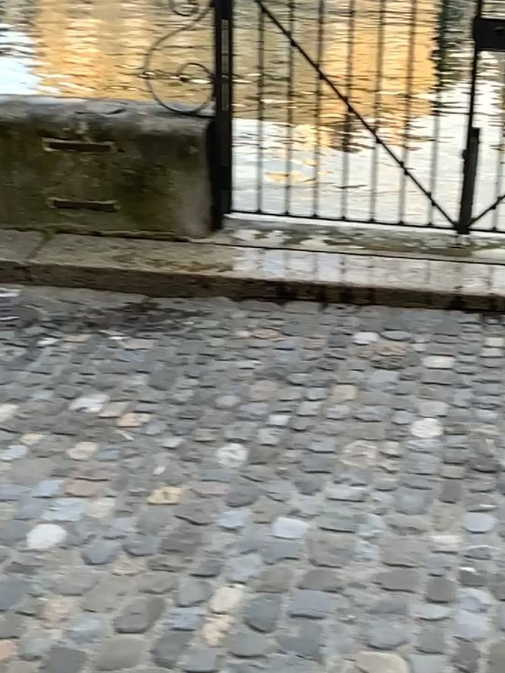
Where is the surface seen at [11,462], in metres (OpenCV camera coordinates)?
(-0.64, 0.33, 3.22)

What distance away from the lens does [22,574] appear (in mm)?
2697

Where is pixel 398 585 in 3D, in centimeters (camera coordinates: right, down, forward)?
(32, 55, 263)

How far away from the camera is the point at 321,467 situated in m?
3.17

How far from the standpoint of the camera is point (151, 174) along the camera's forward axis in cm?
479

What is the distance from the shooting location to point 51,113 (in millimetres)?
4814

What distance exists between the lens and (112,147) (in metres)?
4.80

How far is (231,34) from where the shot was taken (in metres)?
4.79

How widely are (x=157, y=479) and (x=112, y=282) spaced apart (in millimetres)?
1587

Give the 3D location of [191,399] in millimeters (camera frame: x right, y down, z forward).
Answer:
(-182, 190, 3597)

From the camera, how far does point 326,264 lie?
181 inches

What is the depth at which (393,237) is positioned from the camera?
15.6 ft

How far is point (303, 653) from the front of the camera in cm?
240
